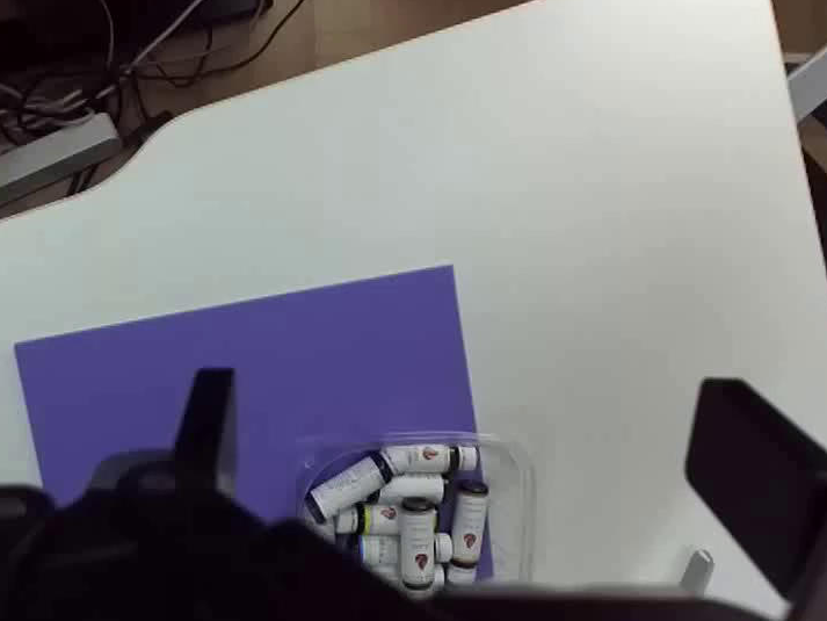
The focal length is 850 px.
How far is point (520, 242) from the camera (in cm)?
65.5
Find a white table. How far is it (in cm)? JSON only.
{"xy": [607, 235], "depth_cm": 66.9}
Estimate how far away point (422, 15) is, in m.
1.517
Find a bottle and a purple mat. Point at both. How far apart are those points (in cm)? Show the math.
Bottle: pixel (416, 547), depth: about 62.6 cm
Purple mat: pixel (317, 373), depth: about 63.3 cm
Gap in the image plane: about 14.7 cm
Depth gap = 63.3 - 62.6 = 0.7 cm
Straight-line distance = sqrt(gap in the image plane^2 + depth gap^2) = sqrt(14.7^2 + 0.7^2) = 14.7 cm
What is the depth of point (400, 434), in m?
0.653
